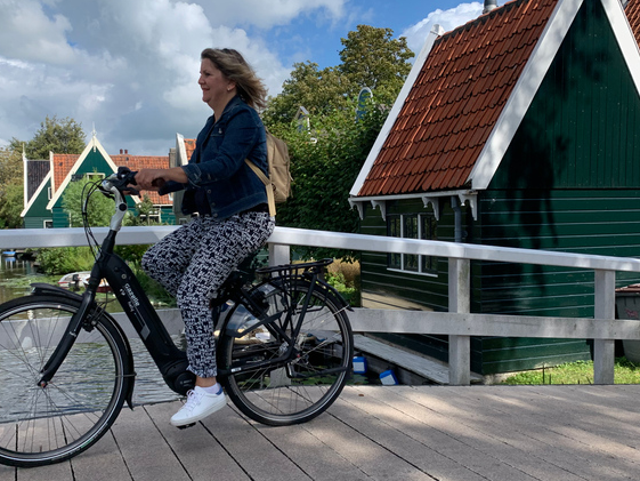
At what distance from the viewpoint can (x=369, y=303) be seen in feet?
45.6

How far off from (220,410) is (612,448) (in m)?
1.84

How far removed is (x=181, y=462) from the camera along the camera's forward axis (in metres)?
2.62

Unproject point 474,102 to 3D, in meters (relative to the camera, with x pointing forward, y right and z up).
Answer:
(10.99, 2.55, 2.29)

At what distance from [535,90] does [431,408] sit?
8029 mm

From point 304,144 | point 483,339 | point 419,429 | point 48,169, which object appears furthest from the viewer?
point 48,169

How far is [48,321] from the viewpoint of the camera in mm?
2807

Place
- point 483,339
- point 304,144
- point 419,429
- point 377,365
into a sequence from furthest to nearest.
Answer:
1. point 304,144
2. point 377,365
3. point 483,339
4. point 419,429

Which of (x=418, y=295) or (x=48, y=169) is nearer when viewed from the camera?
(x=418, y=295)

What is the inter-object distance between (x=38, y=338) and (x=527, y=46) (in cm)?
955

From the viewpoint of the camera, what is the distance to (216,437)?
2.95 meters

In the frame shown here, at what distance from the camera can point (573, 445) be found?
304cm

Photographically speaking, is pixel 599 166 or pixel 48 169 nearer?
pixel 599 166

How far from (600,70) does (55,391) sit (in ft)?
35.0

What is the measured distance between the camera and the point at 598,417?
359 cm

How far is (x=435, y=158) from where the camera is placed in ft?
36.6

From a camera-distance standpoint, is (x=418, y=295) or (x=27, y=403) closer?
(x=27, y=403)

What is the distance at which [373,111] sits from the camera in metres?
15.6

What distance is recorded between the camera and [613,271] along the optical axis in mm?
4745

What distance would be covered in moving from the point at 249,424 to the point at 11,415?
1.06 metres

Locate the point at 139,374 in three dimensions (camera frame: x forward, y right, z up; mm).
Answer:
(2984, -815, -602)

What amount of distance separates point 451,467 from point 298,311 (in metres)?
1.02

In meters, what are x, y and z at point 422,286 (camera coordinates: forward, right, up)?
(11.93, 1.84, -0.81)
